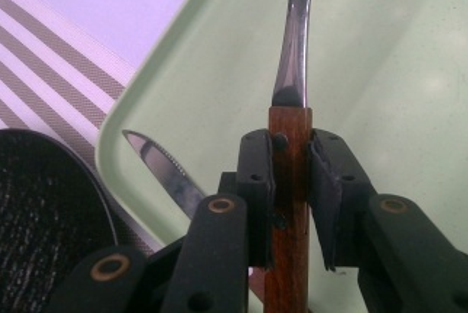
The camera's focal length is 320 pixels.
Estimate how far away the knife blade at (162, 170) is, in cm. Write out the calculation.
Actual span ≈ 1.6 cm
Opposite edges: (155, 177), (174, 159)
Apparent span = √((174 − 155)² + (177 − 159)²) = 26 px
Depth = focal length × actual span ÷ apparent span = 320 × 1.6 ÷ 26 = 19.7 cm
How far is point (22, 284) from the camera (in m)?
0.202
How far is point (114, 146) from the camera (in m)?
0.201
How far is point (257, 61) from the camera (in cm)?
18.6
